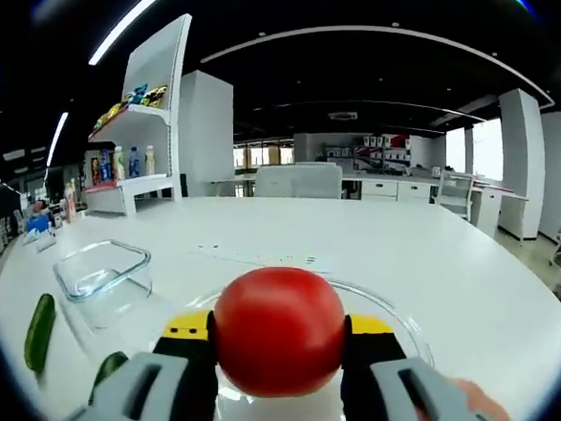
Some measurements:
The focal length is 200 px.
(1) how far away is pixel column 220, row 179 from the camera in this shot
Solution: Around 309.3 centimetres
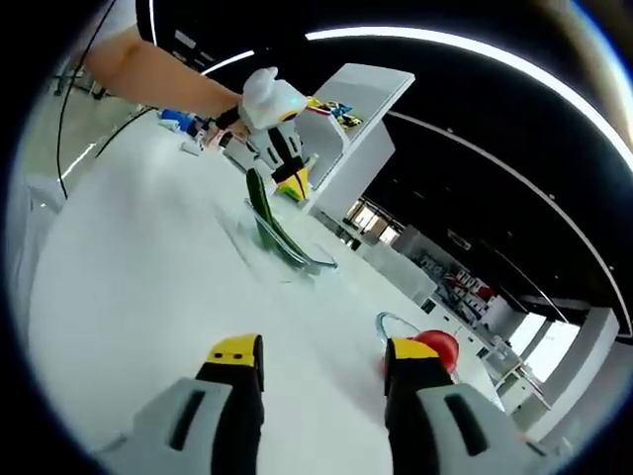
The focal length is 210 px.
(2) how far away is pixel column 419, row 304 from the camera in this shot
Solution: Around 100.6 centimetres
